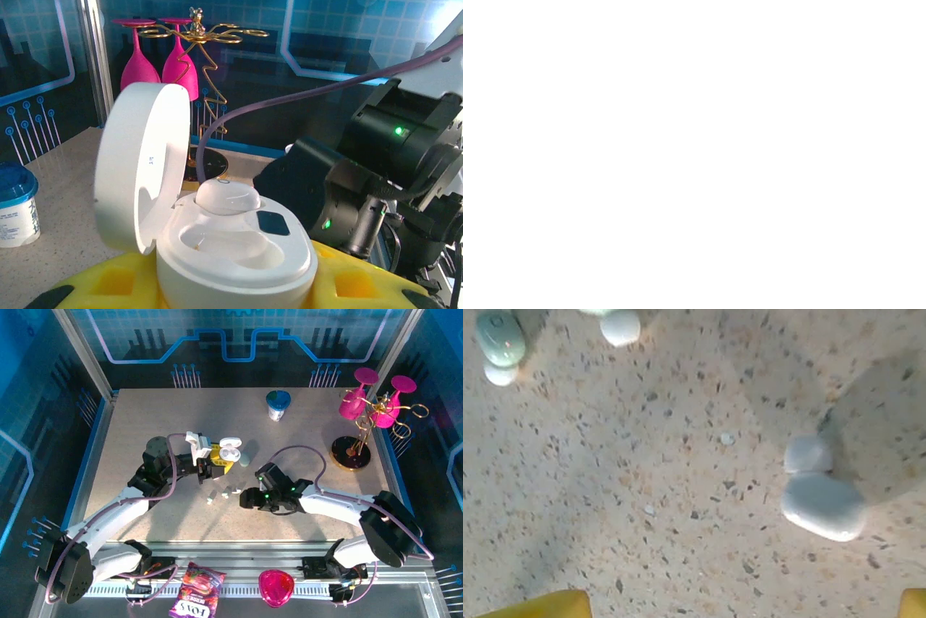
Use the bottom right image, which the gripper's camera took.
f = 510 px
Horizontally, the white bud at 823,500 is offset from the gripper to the right.
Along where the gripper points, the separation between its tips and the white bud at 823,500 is thirty-two millimetres.
